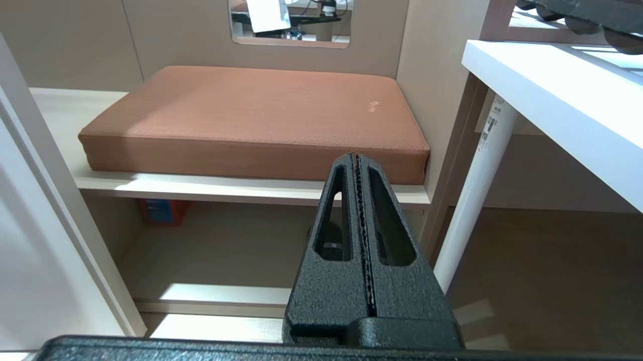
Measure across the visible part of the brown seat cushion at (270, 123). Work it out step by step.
Physical size ≈ 64.1 cm
Opposite edges: (98, 116), (419, 130)
Size in the image = sqrt((419 - 98)^2 + (130 - 116)^2) = 321 px
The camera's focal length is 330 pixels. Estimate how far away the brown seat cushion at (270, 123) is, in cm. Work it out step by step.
Distance from the camera = focal length * physical size / size in the image = 330 * 64.1 / 321 = 65.9 cm
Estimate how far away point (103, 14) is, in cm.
84.5
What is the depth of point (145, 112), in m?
0.65
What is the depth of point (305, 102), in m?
0.75
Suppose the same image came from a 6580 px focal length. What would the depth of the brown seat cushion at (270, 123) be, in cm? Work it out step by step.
Distance from the camera = focal length * physical size / size in the image = 6580 * 64.1 / 321 = 1314.0 cm
